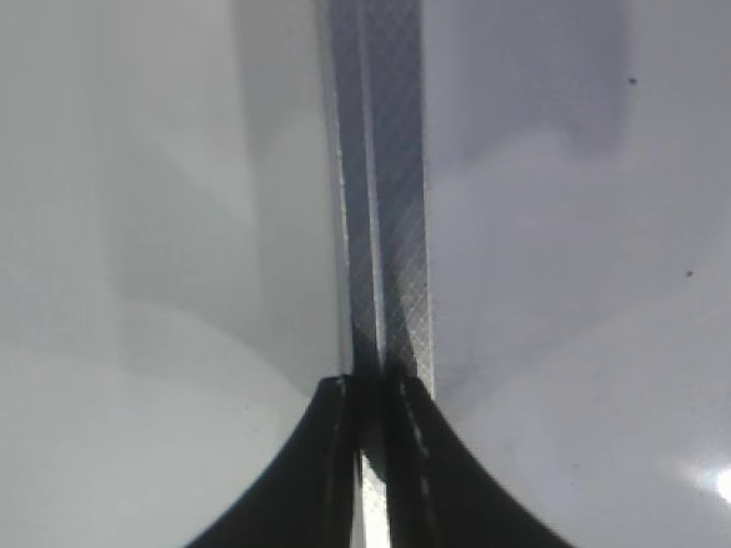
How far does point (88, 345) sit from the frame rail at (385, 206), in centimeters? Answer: Roughly 6.1 centimetres.
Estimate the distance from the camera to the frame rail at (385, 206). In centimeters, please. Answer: Roughly 10.7 centimetres.
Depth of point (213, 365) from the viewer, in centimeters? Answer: Roughly 11.9 centimetres.
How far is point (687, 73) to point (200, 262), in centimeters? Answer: Roughly 9.7 centimetres.
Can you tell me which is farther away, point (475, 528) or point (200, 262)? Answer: Point (200, 262).
